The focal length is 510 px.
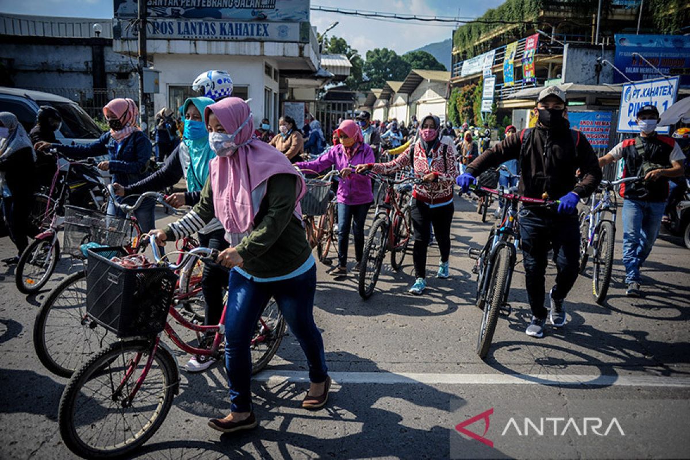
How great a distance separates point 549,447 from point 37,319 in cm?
344

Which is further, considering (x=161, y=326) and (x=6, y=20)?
(x=6, y=20)

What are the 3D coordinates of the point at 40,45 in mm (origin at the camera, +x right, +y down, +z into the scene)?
(-13173, -7999, 22188)

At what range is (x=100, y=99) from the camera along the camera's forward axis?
65.0 feet

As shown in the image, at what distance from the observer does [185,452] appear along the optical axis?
2961 mm

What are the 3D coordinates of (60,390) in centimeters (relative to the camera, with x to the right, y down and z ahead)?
(-200, 113, 361)

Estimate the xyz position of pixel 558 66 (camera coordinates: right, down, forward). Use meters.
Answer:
(13.21, -10.08, 31.70)

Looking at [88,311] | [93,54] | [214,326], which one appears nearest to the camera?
[88,311]

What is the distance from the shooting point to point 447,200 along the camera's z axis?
19.2 ft

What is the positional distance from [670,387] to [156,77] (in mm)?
12040

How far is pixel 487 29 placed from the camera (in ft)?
133

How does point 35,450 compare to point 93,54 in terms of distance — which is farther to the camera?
point 93,54

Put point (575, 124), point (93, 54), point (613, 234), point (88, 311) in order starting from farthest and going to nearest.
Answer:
point (93, 54) → point (575, 124) → point (613, 234) → point (88, 311)

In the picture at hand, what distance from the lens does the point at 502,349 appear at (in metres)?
4.48

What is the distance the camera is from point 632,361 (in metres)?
4.30

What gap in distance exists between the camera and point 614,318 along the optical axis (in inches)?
208

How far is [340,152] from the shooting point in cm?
630

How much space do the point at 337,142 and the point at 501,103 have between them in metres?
26.6

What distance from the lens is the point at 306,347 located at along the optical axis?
10.9ft

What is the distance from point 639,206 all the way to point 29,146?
713cm

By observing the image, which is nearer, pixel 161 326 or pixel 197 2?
pixel 161 326

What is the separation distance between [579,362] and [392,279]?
8.76 feet

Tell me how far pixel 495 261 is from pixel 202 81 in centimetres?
296
